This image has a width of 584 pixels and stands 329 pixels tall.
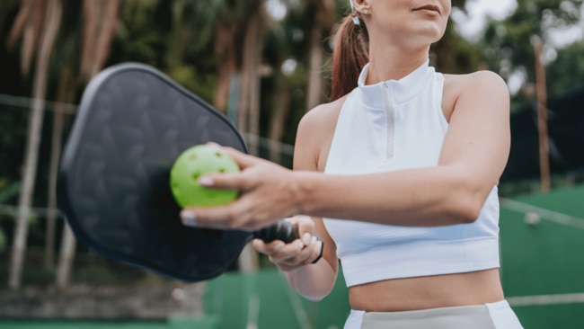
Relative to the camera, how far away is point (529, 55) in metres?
36.4

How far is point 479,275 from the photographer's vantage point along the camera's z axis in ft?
4.65

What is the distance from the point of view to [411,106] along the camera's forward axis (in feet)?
5.01

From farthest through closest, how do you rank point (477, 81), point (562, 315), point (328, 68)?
point (562, 315) > point (328, 68) > point (477, 81)

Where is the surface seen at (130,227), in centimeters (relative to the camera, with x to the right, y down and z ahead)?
(-26, 10, 109)

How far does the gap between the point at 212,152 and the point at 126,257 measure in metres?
0.22

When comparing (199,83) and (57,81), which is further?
(199,83)

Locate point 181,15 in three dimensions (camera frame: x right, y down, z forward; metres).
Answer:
(-3.22, -4.35, 20.05)

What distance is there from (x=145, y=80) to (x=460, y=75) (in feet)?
2.34

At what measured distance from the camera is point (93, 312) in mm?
12164

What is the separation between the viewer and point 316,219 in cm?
176

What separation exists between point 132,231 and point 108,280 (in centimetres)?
1195

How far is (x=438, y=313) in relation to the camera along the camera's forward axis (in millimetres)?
1393

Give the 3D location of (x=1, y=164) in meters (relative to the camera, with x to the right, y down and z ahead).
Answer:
(-5.58, -0.01, 13.15)

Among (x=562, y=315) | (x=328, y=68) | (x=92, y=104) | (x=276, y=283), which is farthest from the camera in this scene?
(x=276, y=283)

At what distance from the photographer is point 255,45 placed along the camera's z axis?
65.7ft

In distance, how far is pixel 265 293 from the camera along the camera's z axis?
11.6 m

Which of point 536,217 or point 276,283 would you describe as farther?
point 276,283

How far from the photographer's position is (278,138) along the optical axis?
79.4 feet

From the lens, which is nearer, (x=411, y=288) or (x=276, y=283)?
(x=411, y=288)

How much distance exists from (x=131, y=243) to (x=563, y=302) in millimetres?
6469

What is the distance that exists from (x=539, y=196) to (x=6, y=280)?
8.92 metres

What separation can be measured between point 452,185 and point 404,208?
0.09 metres
